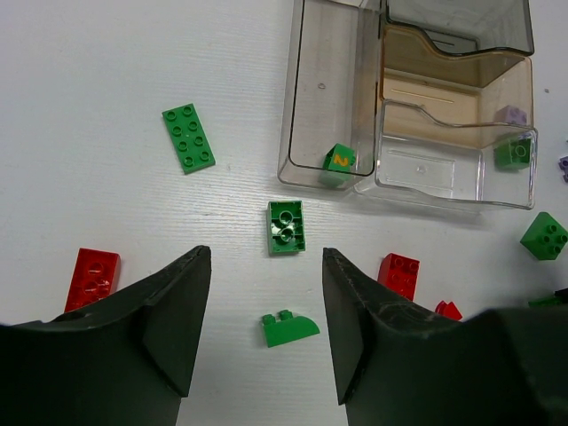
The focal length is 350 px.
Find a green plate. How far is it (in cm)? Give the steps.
Pixel: (188, 138)
Edges: (176, 107), (200, 169)
Size in the image = sqrt((200 - 176)^2 + (169 - 107)^2) = 66 px
Real size: about 6.6 cm
Distance from the camera = focal length * real size / size in the image = 350 * 6.6 / 66 = 35.0 cm
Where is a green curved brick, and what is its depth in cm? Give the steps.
Pixel: (291, 328)
Edges: (264, 332), (310, 319)
Size in the image = sqrt((310 - 264)^2 + (332 - 319)^2) = 48 px
Real size: about 4.2 cm
Distance from the camera = focal length * real size / size in the image = 350 * 4.2 / 48 = 30.6 cm
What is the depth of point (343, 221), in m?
0.36
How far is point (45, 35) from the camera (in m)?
0.34
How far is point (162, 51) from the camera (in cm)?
35.5
